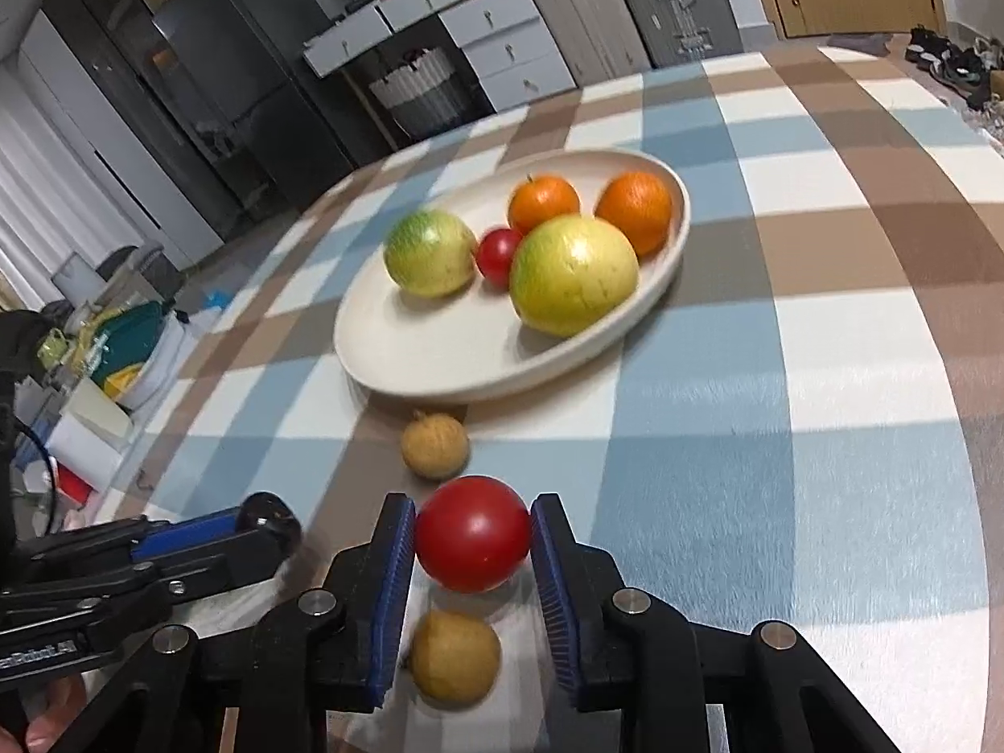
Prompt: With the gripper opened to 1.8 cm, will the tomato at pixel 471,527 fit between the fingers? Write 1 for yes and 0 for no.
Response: 0

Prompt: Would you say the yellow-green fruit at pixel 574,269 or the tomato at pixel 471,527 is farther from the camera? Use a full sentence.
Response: Seen from the camera, of the yellow-green fruit at pixel 574,269 and the tomato at pixel 471,527 the further one is the yellow-green fruit.

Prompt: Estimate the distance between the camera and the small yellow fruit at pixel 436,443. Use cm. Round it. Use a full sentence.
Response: The camera is separated from the small yellow fruit at pixel 436,443 by 18 cm.

